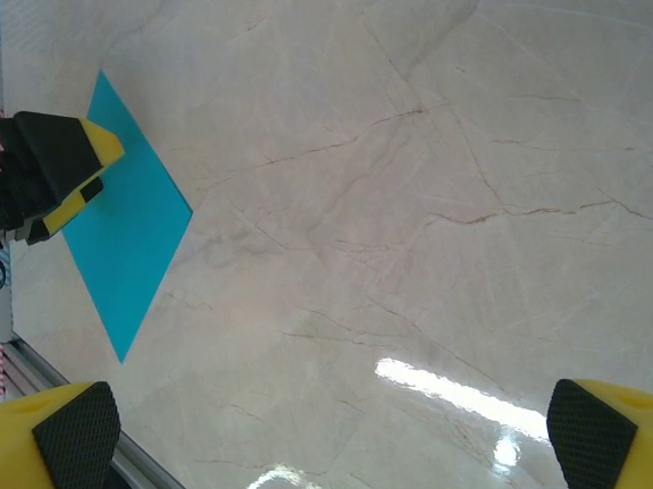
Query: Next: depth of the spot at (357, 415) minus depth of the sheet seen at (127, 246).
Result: -152 mm.
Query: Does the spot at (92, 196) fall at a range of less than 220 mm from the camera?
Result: Nope.
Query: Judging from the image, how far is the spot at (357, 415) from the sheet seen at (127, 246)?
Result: 256 mm.
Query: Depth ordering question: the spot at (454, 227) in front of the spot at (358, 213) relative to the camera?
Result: Yep.
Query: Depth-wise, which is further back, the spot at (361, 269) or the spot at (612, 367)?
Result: The spot at (361, 269).
